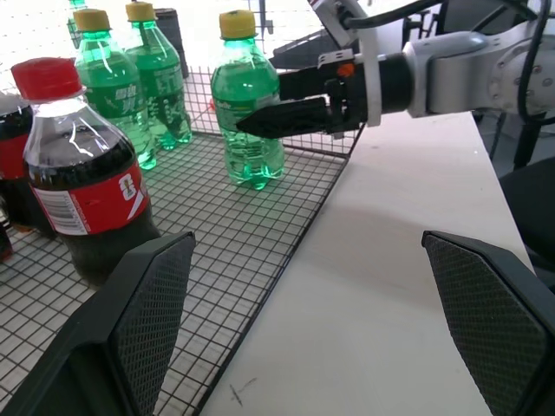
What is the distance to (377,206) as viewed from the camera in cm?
32.4

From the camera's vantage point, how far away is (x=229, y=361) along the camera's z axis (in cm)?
20.7

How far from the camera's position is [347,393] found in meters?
0.19

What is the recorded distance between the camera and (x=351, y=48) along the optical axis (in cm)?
29.3

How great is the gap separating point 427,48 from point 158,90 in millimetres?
280

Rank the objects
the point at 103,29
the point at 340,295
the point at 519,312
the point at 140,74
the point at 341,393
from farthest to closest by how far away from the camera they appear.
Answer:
the point at 140,74
the point at 103,29
the point at 340,295
the point at 341,393
the point at 519,312

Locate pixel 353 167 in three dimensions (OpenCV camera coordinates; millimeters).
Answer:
(85, -47, 382)

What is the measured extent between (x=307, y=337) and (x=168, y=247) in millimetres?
158

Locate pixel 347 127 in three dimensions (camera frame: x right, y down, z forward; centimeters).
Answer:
(5.7, -6.7, 27.9)

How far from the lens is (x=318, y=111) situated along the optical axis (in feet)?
0.89

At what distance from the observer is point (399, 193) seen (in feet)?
1.12

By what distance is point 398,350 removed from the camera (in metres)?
0.21

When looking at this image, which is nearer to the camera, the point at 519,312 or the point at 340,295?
the point at 519,312

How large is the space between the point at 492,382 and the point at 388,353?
146mm

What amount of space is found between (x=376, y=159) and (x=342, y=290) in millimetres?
198

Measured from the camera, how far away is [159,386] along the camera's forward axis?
0.245 feet

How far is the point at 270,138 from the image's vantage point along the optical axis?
299 mm

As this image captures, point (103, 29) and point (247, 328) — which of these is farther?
point (103, 29)

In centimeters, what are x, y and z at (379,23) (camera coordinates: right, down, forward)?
(7.1, -12.8, 23.4)

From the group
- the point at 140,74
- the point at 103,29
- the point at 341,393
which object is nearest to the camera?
the point at 341,393

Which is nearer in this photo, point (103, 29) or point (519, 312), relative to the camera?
point (519, 312)

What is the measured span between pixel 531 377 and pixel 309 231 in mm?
240

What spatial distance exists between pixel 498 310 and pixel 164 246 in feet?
0.24
